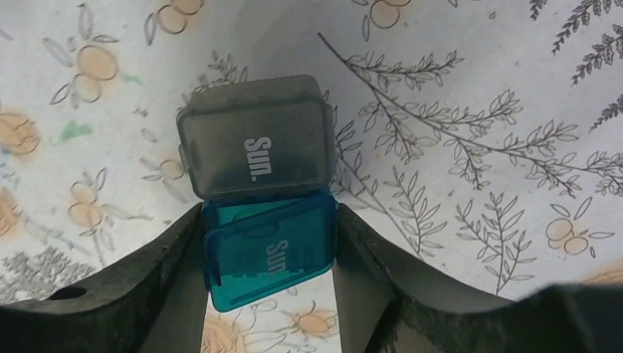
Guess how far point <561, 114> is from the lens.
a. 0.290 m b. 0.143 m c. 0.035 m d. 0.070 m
b
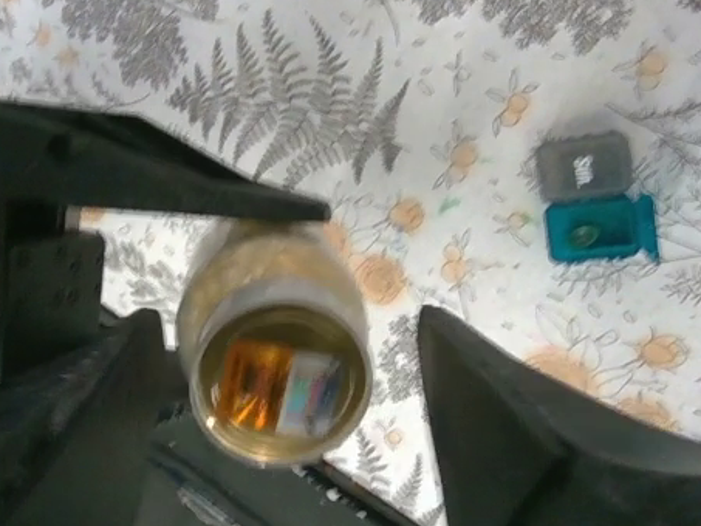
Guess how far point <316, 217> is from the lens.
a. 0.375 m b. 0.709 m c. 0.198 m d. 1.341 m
c
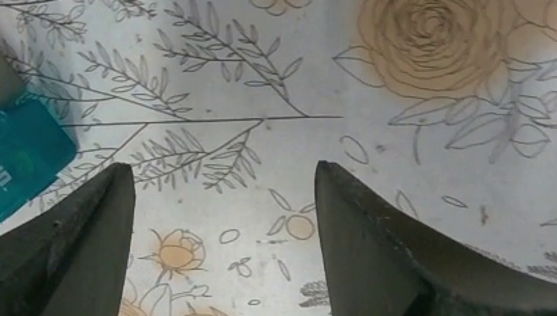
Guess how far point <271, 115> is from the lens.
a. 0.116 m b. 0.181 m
b
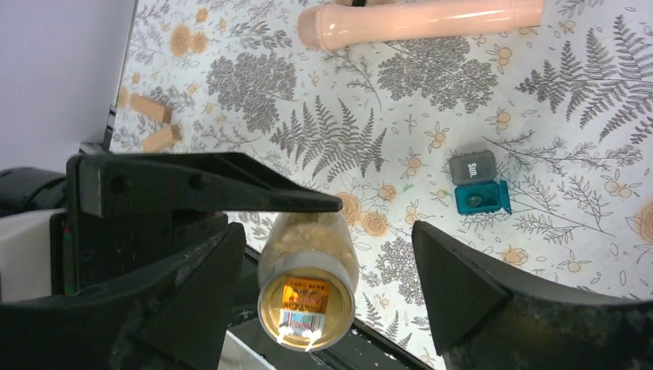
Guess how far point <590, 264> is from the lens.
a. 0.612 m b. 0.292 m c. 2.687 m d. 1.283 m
b
